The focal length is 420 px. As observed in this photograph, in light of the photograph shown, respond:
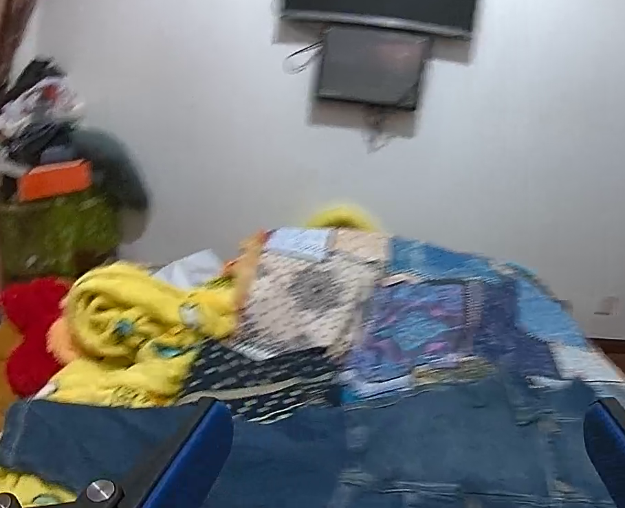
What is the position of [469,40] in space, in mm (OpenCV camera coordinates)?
(554, -837, 1398)

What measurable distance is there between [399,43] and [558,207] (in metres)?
0.933

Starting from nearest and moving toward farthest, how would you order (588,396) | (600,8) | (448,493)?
(448,493) < (588,396) < (600,8)

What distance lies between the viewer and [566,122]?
1.425 meters

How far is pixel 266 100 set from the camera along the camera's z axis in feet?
5.165

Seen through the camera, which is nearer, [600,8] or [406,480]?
[406,480]

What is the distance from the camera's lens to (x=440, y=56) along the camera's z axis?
4.707 feet

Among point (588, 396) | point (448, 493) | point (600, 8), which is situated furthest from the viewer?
point (600, 8)

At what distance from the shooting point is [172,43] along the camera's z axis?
5.051 feet

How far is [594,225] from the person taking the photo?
1533 millimetres

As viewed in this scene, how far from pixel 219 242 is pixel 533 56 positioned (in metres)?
1.485

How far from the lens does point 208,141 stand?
5.408 feet

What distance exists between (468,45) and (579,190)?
0.763 metres

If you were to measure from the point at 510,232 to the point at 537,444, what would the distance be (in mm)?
1348

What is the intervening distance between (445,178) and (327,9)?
803mm

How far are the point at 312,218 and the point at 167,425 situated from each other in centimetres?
130.5

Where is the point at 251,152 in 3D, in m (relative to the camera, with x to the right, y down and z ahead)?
(-0.249, -0.400, 1.641)

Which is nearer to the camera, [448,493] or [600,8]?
[448,493]

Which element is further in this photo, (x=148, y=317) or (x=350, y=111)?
(x=350, y=111)

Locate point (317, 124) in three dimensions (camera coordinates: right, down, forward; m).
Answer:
(0.004, -0.497, 1.580)

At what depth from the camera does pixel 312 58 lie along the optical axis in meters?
1.505

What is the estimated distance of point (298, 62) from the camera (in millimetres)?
1516

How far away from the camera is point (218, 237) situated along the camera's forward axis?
1764 mm
